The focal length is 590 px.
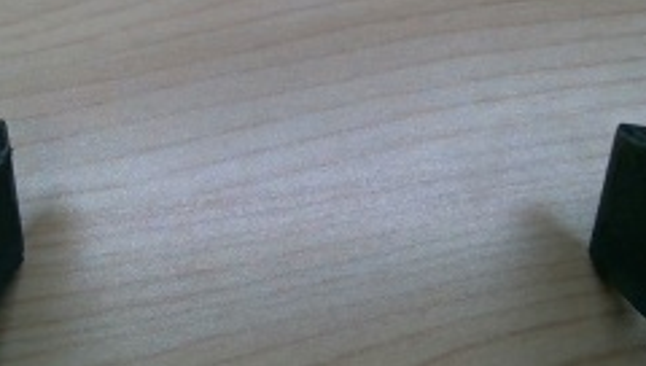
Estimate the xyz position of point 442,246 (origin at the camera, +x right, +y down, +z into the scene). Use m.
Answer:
(0.026, 0.014, 0.135)

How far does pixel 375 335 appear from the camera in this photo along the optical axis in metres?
0.126

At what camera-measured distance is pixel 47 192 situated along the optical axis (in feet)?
0.413

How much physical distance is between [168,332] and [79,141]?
0.160 feet

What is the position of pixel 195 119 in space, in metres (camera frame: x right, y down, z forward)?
(-0.030, -0.015, 0.136)

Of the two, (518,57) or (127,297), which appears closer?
(127,297)

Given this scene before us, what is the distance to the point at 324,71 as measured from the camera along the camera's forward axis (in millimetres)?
145

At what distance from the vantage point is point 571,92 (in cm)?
15.1

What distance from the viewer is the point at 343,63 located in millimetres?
146

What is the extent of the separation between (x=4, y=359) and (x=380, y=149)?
0.304 feet

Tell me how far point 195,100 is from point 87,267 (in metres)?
0.046

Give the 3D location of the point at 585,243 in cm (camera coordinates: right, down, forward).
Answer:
(5.8, 1.3, 14.0)

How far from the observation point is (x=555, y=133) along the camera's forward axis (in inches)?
5.79

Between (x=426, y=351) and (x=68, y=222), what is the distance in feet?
0.266

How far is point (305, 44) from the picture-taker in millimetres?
147

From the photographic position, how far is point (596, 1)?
0.162 m

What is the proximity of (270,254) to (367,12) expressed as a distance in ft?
0.225

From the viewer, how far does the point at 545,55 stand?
0.154m

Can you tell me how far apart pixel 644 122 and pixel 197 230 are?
0.365 feet
